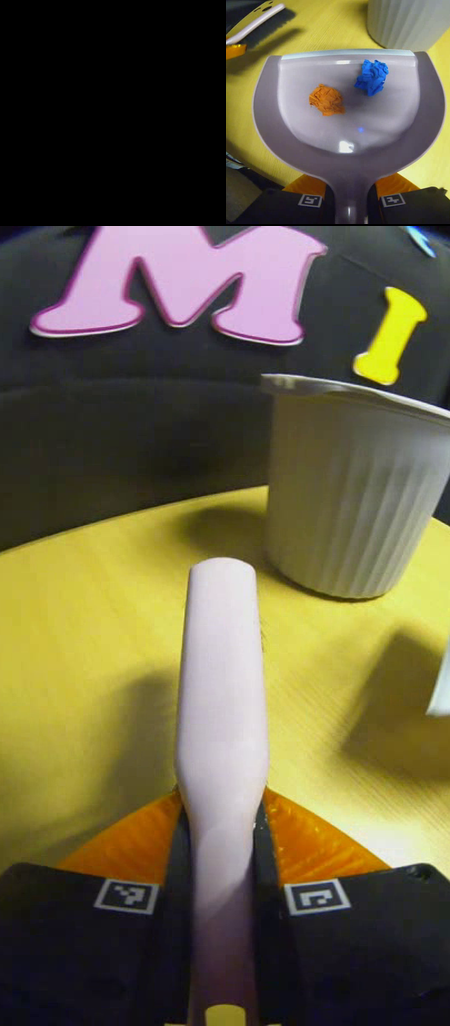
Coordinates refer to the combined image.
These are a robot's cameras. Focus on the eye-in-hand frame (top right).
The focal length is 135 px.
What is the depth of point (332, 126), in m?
0.147
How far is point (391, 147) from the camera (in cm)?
13.1
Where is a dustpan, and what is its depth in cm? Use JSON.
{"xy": [349, 116], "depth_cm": 14.9}
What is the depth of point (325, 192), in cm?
7.8
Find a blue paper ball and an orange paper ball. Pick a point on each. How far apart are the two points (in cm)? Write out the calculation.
Blue paper ball: pixel (371, 77), depth ≈ 15.0 cm
Orange paper ball: pixel (327, 100), depth ≈ 15.0 cm
Difference across the image ≈ 5.9 cm
Depth difference = 15.0 − 15.0 = 0.0 cm
Total distance = √(difference across the image² + depth difference²) = √(5.9² + 0.0²) = 5.9 cm
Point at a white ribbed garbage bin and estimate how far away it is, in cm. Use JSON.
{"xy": [411, 10], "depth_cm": 13.4}
